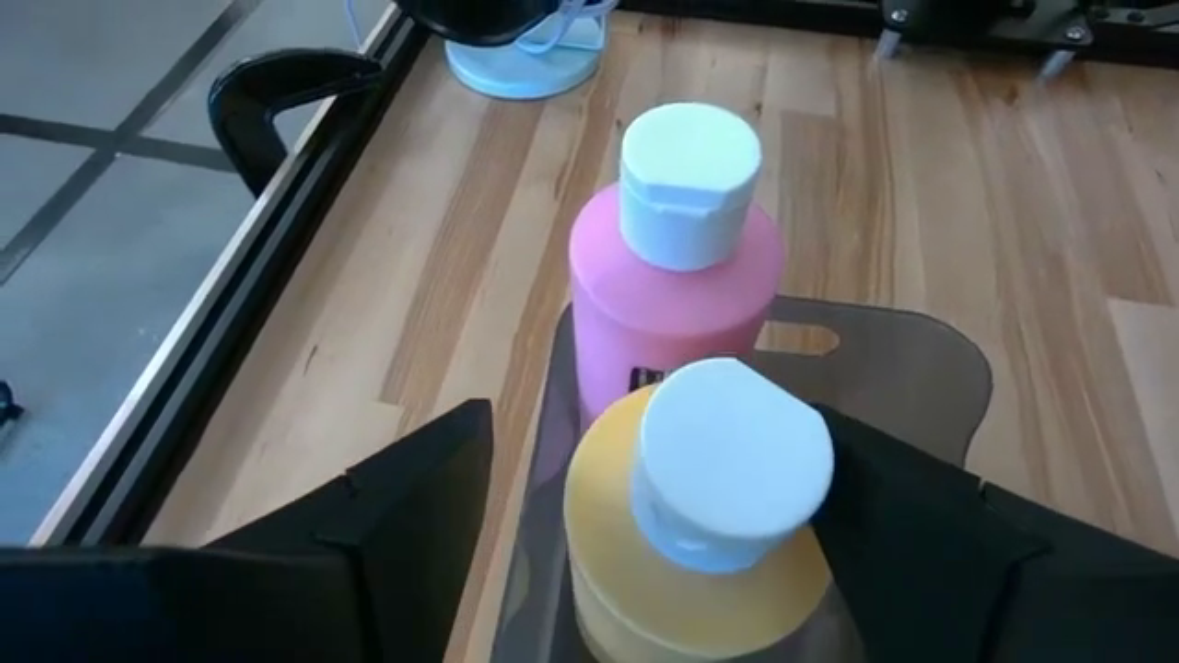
Could you tell me the width of the white cap at 734,463?
Answer: 2.5 centimetres
I want to know how far the white cap at 734,463 is from the camera.
Answer: 8.1 centimetres
Can you tell how far the pink bottle at 677,240 is from the camera?
Answer: 11.8 centimetres
